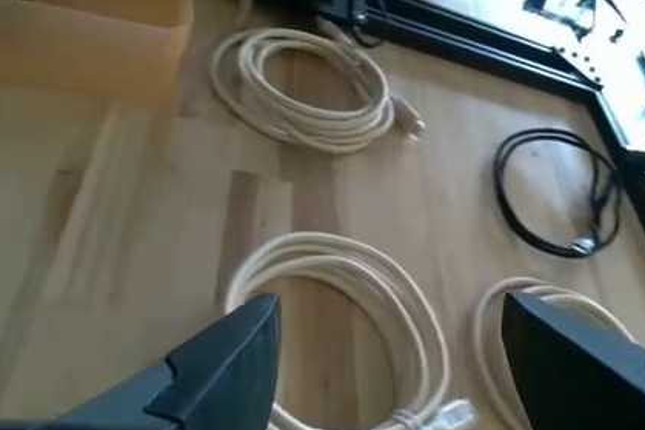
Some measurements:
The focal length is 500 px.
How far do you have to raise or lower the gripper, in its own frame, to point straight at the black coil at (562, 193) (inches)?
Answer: down 3.3 in
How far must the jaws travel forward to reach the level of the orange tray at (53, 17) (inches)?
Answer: 8.7 in
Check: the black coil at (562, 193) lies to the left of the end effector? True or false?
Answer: false
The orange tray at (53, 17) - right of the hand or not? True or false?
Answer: false
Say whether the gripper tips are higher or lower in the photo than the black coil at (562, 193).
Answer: lower
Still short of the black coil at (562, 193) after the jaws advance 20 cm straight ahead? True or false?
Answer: true
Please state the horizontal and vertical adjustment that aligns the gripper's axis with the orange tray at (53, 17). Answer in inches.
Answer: left 7.5 in, then up 2.7 in
